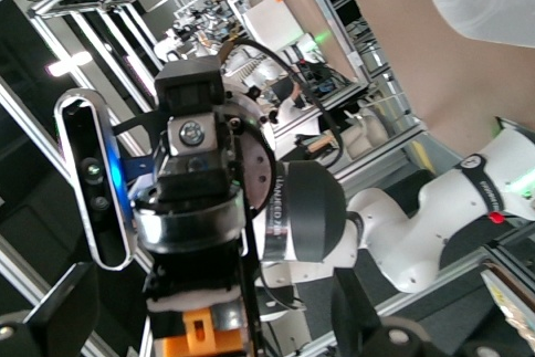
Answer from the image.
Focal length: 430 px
depth at the orange switch near 211,347: 249 mm
lateral correction for the orange switch near 211,347: left: 8 mm
